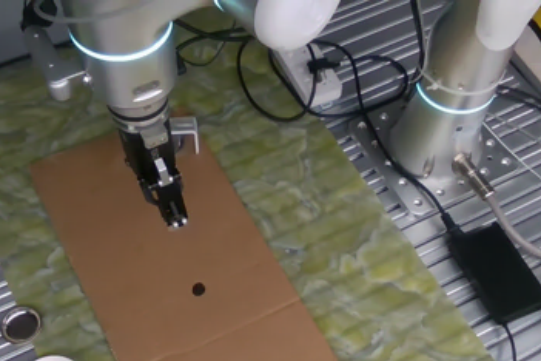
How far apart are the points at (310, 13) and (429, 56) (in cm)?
46.0
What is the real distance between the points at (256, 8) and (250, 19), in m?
0.015
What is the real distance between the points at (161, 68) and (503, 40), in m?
0.504
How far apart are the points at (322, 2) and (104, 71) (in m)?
0.230
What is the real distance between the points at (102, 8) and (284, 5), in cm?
16.3
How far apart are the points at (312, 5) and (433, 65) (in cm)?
46.1
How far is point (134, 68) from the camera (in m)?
0.708
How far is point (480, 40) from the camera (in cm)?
96.2
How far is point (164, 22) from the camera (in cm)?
68.8
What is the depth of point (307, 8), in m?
0.636
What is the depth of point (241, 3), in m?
0.637
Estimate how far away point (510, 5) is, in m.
0.897
